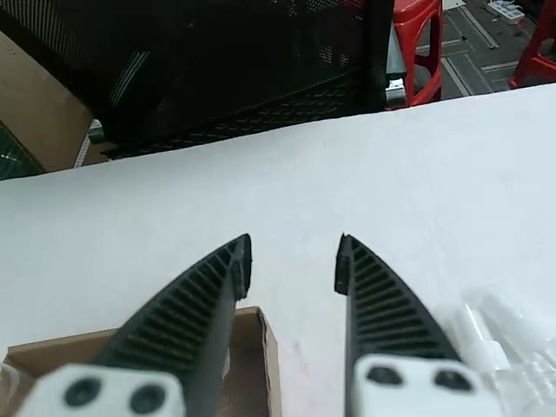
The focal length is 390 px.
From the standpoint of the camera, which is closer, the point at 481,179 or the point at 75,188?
the point at 481,179

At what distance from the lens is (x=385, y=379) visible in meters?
0.08

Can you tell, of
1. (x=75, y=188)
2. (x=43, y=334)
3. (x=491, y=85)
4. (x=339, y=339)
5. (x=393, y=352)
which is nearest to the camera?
(x=393, y=352)

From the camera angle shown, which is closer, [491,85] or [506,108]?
[506,108]

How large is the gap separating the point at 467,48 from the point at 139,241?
5.359 feet

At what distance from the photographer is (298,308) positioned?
11.32 inches

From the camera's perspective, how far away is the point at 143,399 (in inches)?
2.88

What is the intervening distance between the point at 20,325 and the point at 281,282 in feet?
0.82

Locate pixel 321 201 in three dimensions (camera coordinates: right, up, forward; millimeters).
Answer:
(43, 1, 354)

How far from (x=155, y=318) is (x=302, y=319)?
0.20 metres

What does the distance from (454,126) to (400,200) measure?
108 millimetres

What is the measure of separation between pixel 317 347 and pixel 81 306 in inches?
8.81

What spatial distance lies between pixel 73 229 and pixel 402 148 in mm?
348

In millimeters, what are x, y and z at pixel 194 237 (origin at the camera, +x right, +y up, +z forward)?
(-75, -32, 369)

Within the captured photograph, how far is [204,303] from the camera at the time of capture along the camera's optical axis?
0.347 ft

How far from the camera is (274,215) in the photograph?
1.176ft

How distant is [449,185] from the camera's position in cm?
33.2

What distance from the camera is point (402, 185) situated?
0.34m

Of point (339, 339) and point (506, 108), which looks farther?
point (506, 108)

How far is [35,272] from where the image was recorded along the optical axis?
15.87 inches

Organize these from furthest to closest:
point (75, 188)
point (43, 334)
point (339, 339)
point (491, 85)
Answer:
point (491, 85), point (75, 188), point (43, 334), point (339, 339)

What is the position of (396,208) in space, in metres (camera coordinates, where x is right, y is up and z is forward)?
(0.102, -0.005, 0.329)

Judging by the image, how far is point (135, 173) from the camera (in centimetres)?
46.4
